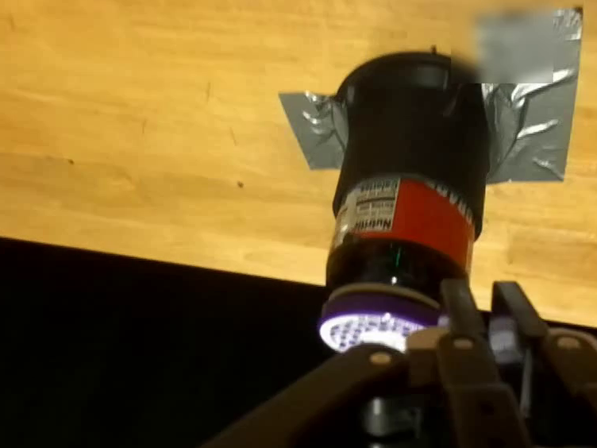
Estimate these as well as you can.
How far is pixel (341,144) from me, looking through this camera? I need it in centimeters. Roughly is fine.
about 37 cm
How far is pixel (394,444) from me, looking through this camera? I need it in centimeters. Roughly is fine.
about 12 cm
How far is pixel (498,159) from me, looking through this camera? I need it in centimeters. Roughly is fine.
about 34 cm
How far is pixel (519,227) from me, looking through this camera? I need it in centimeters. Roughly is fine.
about 40 cm
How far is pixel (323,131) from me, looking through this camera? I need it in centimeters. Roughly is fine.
about 36 cm
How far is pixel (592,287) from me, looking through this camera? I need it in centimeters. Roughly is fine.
about 44 cm
